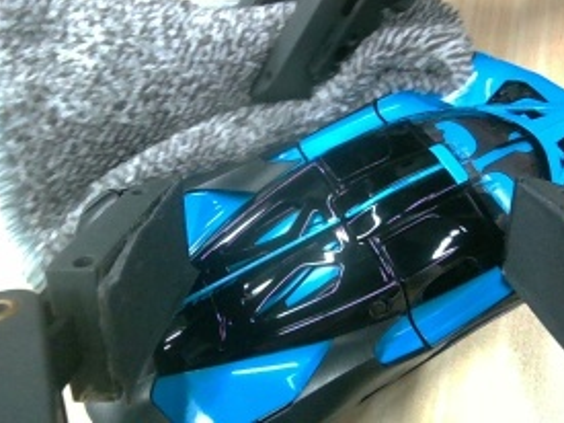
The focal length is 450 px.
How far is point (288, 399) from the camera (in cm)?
7.9
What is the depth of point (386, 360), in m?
0.085
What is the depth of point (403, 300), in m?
0.087
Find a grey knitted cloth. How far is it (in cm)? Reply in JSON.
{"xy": [111, 105], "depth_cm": 11.2}
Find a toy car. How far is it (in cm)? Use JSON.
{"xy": [343, 231], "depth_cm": 9.0}
